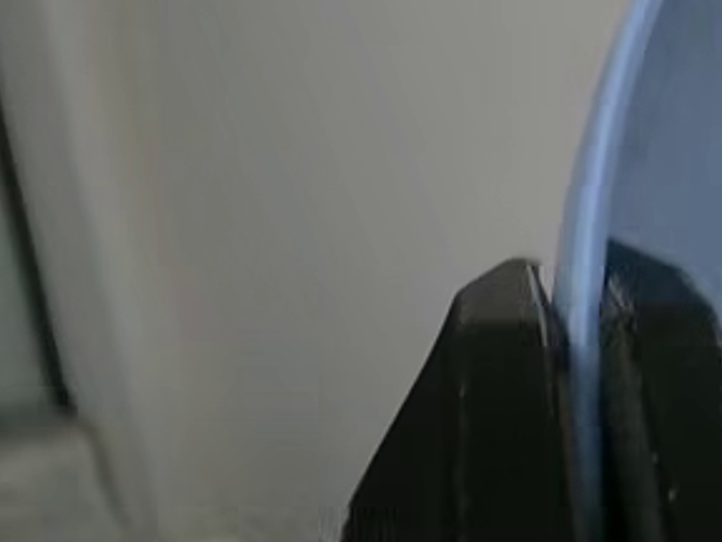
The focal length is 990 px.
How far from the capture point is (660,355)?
0.237 ft

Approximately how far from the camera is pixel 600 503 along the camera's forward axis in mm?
74

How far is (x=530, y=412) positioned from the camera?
0.07m

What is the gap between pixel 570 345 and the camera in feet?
0.26

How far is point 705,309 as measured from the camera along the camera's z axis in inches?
2.99

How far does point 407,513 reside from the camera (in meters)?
0.07

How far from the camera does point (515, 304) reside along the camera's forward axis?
77 mm

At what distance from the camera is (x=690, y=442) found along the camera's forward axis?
0.07 m

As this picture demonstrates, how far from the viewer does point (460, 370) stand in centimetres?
7.2

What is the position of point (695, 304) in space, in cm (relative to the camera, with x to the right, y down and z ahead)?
(2.7, 0.3, 7.6)
